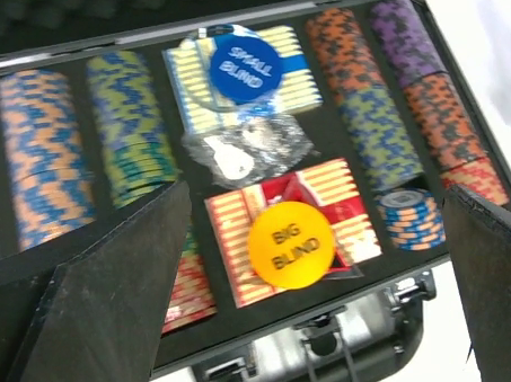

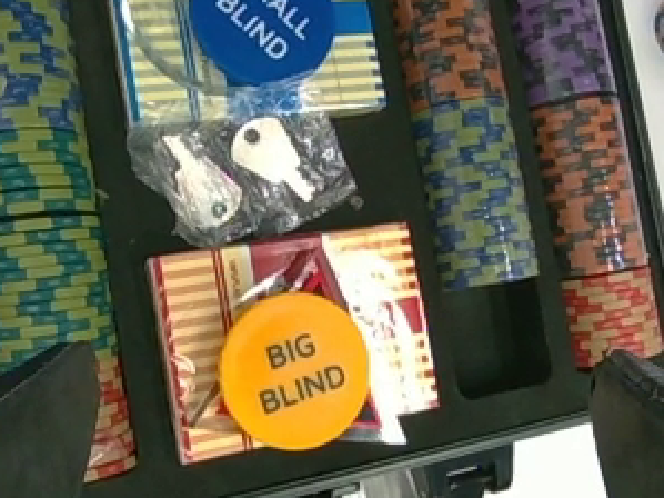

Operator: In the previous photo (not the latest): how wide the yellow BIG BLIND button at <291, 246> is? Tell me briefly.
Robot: Best guess: 0.049 meters.
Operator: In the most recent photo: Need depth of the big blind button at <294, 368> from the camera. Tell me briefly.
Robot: 0.269 meters.
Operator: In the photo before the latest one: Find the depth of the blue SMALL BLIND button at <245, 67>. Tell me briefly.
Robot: 0.284 meters from the camera.
